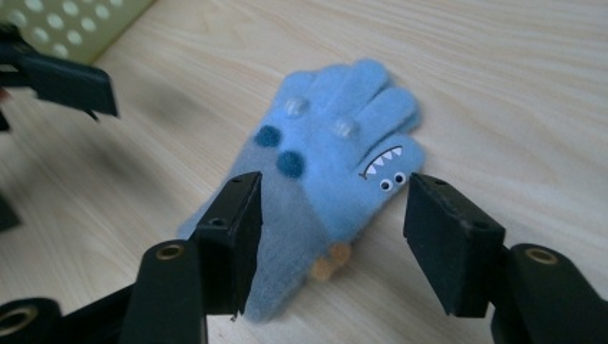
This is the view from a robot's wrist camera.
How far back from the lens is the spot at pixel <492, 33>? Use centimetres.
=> Approximately 16.9 cm.
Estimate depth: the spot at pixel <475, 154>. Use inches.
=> I'd estimate 5.8 in.
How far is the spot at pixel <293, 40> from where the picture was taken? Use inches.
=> Its depth is about 8.3 in.
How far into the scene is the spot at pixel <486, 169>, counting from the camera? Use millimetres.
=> It's about 142 mm away.
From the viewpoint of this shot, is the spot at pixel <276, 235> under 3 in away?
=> No
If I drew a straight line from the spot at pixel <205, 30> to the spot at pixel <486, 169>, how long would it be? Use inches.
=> Just about 8.5 in.
